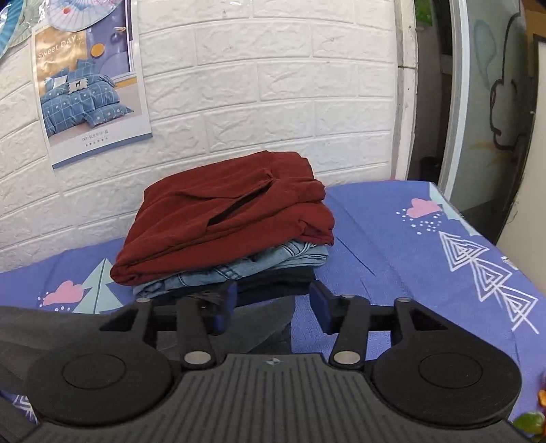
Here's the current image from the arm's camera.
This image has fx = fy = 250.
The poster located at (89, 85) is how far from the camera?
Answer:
276mm
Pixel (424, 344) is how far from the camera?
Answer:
55mm
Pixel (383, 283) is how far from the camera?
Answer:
271mm
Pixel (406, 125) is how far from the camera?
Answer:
463mm
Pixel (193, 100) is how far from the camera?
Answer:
350mm
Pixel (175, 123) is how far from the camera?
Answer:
360mm
